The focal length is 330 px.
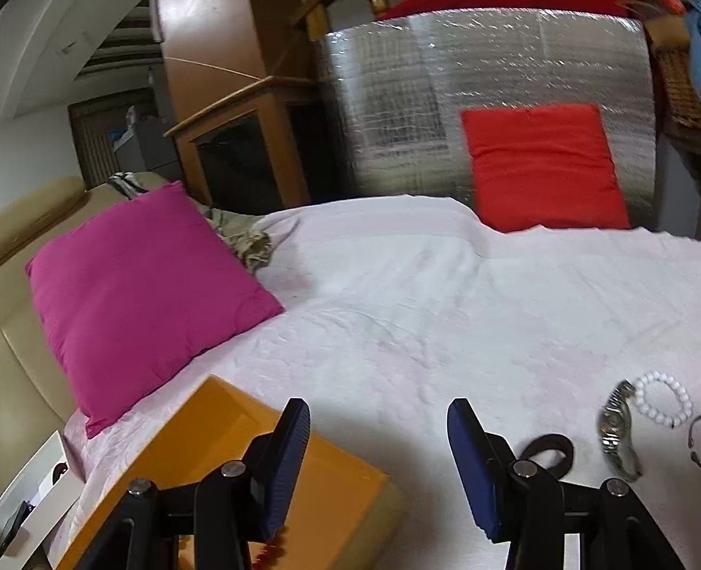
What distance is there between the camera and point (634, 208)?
0.71 metres

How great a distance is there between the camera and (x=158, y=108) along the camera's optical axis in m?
3.83

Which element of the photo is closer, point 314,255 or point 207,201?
point 314,255

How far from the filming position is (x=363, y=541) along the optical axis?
0.14 meters

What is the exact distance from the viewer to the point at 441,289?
0.45 m

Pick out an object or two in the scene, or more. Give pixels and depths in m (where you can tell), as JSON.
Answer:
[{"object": "white bead bracelet", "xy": [665, 399]}, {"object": "orange box", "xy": [318, 490], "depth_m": 0.209}, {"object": "silver metal watch", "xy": [617, 431], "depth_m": 0.175}, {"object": "magenta cushion", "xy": [147, 298], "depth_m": 0.420}, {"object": "dark ring-shaped band", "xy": [550, 450]}, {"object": "white bedspread", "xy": [430, 298], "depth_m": 0.440}]

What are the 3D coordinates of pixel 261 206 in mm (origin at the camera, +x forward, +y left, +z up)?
(969, 276, 244)

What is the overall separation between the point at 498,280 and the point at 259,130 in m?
0.75

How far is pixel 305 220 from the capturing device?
0.68 m

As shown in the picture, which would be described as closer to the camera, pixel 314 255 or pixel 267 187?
pixel 314 255

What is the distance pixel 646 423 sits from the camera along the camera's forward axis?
170mm

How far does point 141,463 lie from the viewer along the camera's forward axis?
216 mm

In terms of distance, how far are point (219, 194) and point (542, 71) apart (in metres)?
1.04

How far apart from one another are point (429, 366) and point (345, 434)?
4.31 inches

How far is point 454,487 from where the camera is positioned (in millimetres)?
197

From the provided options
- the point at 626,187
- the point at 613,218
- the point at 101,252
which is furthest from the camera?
the point at 626,187

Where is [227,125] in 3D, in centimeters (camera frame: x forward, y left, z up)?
(84.3, 36.5, 47.6)

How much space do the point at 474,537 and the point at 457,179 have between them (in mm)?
948
